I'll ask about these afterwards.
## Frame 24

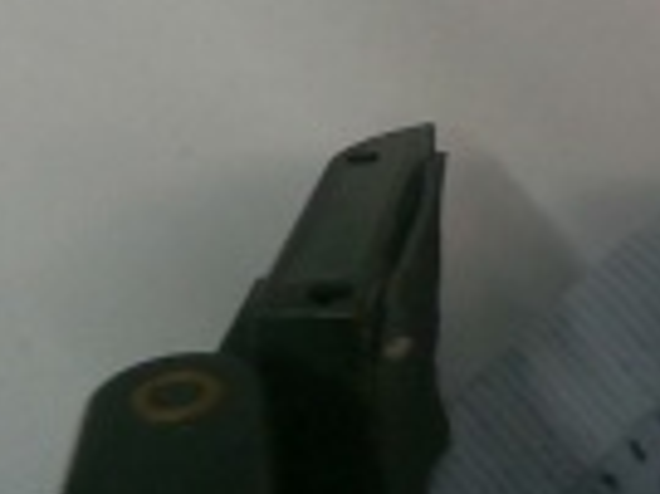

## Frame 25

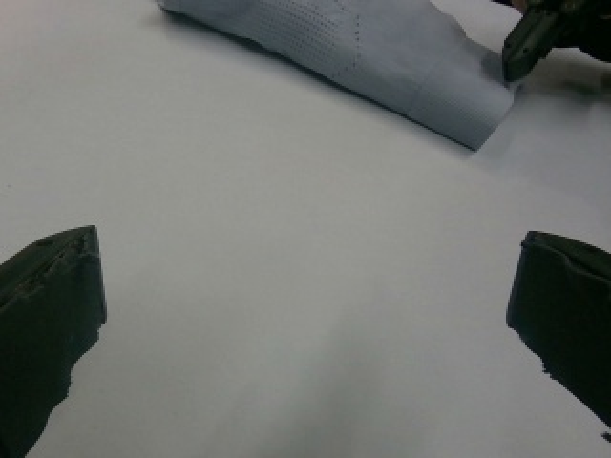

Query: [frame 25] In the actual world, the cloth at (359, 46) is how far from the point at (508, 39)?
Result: about 94 mm
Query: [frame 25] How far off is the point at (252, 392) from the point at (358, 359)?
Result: about 44 mm
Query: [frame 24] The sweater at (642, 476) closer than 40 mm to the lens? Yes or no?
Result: no
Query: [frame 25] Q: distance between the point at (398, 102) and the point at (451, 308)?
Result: about 158 mm
